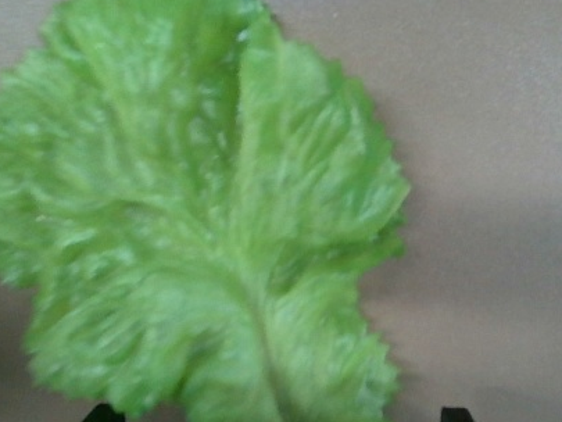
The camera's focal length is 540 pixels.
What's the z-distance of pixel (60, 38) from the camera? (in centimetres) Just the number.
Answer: 14.8
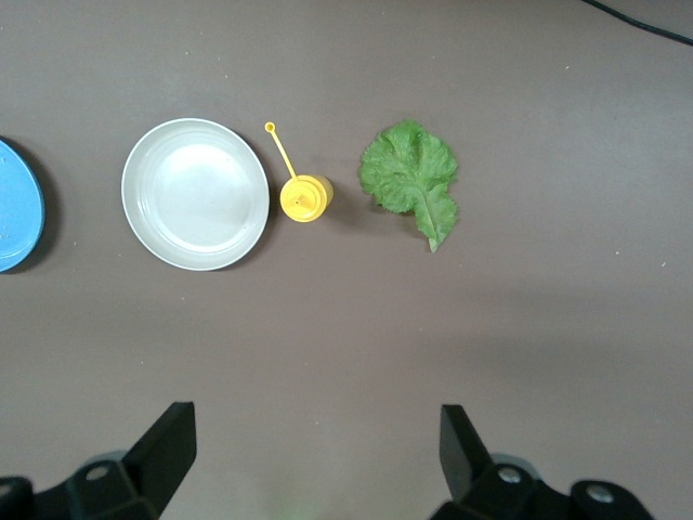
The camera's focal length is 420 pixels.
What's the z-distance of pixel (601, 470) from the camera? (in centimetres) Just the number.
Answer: 62.2
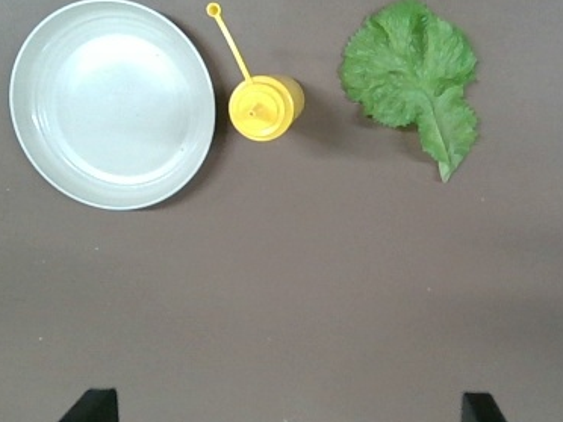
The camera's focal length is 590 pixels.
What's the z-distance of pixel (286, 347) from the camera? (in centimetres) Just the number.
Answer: 62.0
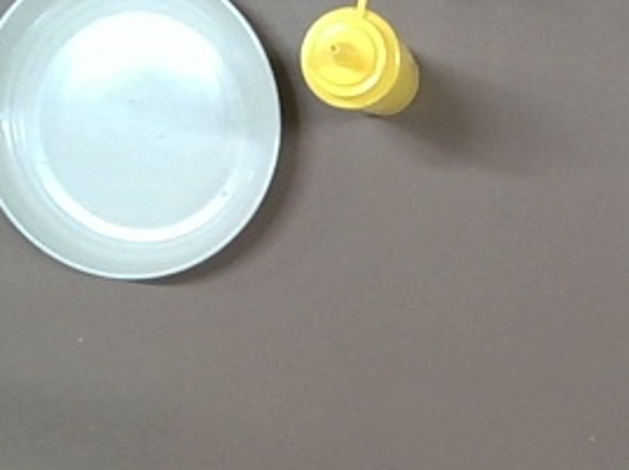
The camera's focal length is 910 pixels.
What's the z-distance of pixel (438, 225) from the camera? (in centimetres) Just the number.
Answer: 56.7
